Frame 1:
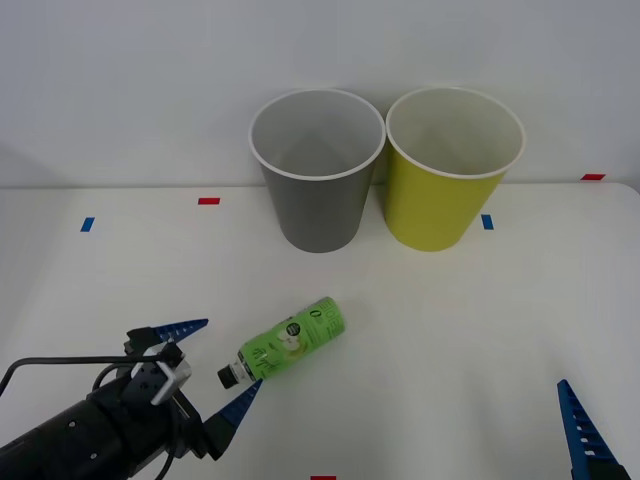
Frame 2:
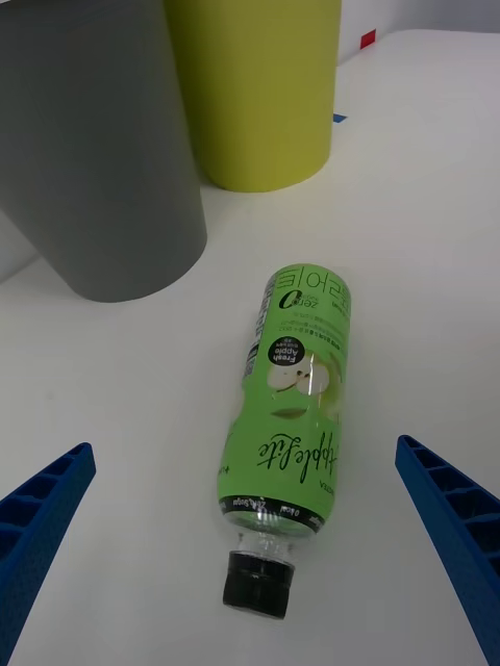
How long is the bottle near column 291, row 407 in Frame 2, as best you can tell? about 20.1 cm
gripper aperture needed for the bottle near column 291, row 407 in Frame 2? about 6.0 cm
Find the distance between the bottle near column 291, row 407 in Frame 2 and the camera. about 21.6 cm
